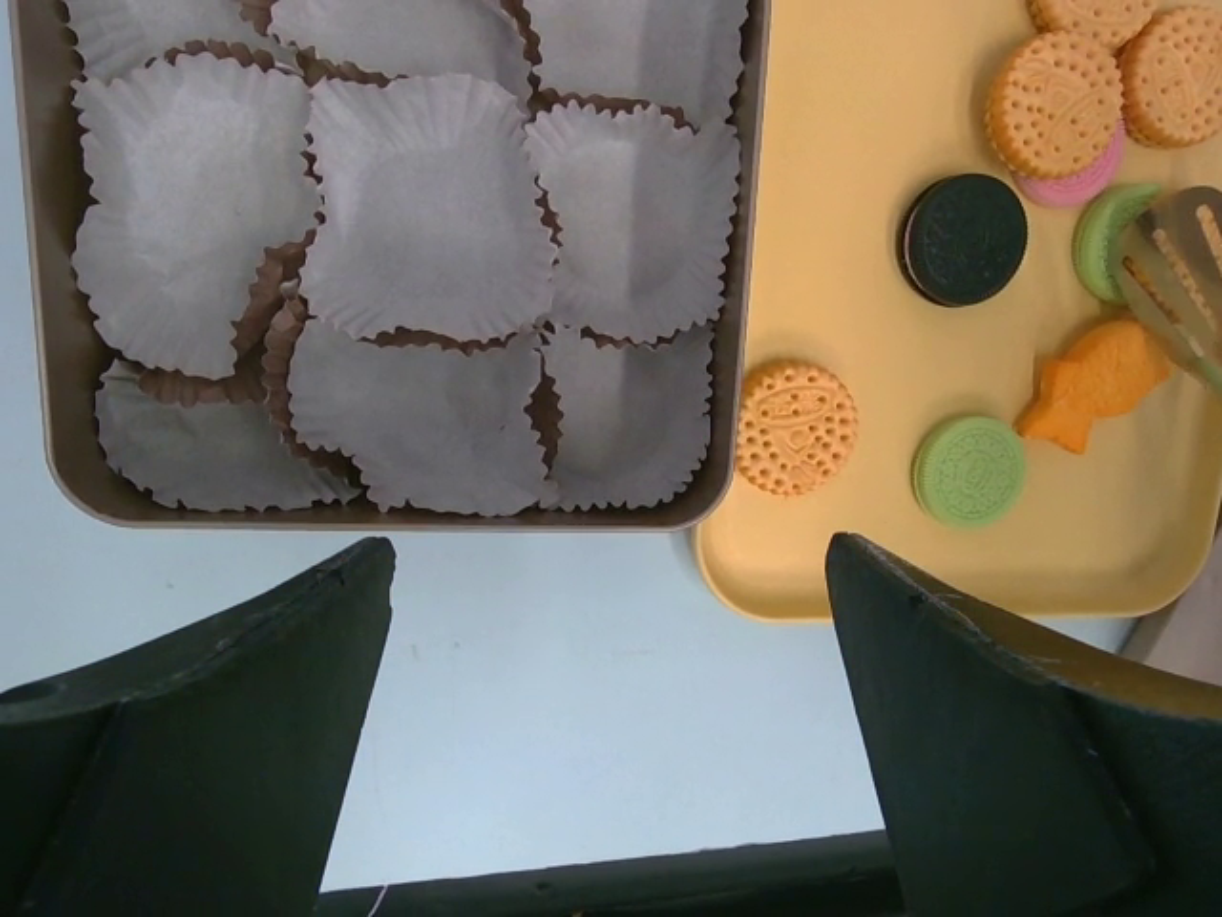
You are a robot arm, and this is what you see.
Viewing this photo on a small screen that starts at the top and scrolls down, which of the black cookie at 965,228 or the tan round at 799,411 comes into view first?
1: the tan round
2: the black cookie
2
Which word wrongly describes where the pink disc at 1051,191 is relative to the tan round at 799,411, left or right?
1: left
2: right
1
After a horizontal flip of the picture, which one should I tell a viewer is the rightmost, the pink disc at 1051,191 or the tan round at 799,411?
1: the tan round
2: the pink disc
1
